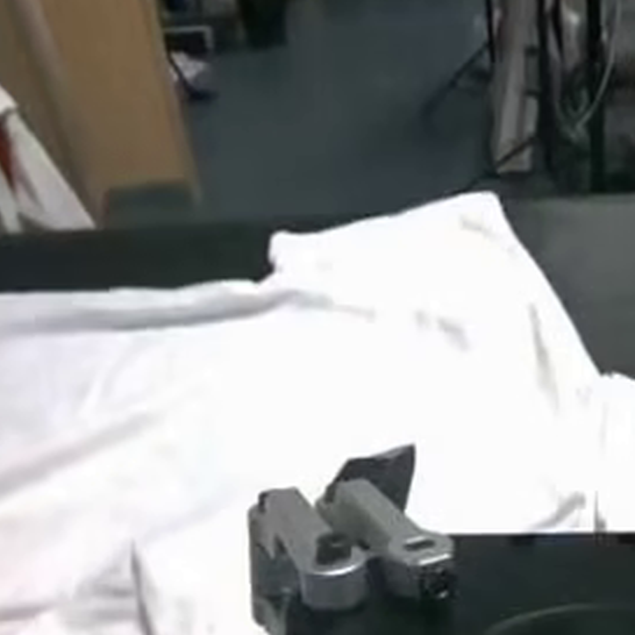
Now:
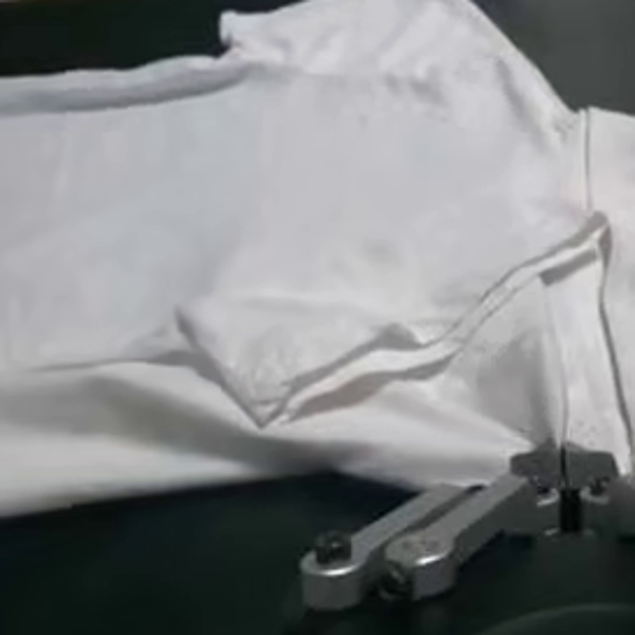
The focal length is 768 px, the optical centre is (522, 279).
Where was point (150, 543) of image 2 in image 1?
out of view
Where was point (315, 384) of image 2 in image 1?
out of view
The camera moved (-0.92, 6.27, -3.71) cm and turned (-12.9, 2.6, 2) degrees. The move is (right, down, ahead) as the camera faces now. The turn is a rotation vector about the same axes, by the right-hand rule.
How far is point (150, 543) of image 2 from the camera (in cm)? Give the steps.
Same point in image 1: out of view, so can't triangulate
Depth: about 24.4 cm
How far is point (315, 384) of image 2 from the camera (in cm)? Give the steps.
Same point in image 1: out of view, so can't triangulate
Depth: about 25.7 cm
